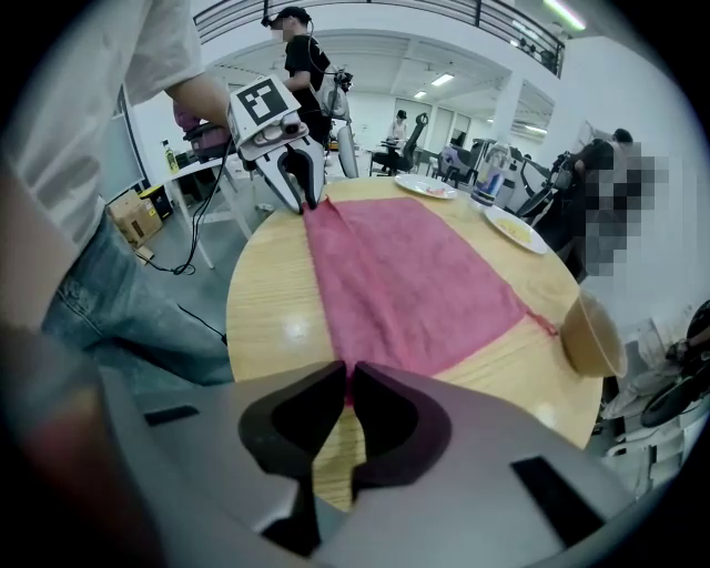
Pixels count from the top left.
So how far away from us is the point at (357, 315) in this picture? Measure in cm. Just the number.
13.7
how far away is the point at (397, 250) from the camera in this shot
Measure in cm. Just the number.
19.5
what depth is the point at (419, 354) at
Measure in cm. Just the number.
11.6
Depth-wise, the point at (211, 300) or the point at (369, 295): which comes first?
point at (369, 295)
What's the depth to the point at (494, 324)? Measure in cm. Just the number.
13.2
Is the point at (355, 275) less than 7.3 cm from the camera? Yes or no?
No
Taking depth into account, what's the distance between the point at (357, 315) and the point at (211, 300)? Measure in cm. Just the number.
129.9
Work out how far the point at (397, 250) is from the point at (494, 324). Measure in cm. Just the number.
13.2
